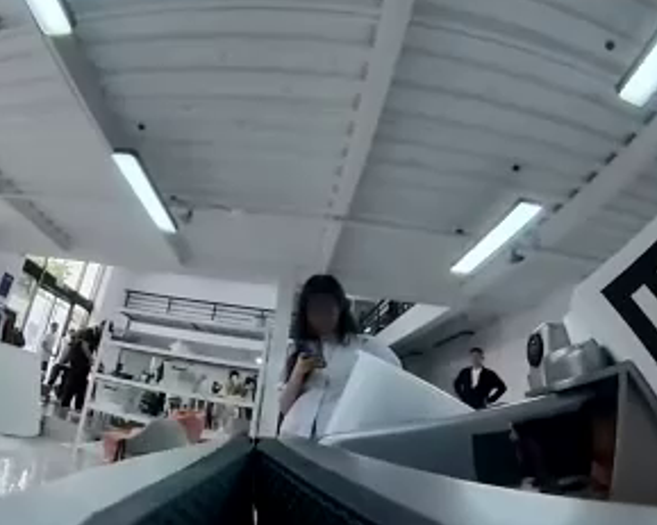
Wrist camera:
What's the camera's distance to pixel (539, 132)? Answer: 93.0 in.
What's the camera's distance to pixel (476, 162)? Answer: 106.8 in.
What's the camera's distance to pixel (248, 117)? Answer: 93.3 in.
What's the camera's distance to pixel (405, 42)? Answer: 72.1 in.
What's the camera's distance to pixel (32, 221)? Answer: 139.1 in.
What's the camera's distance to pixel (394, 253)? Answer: 165.0 in.
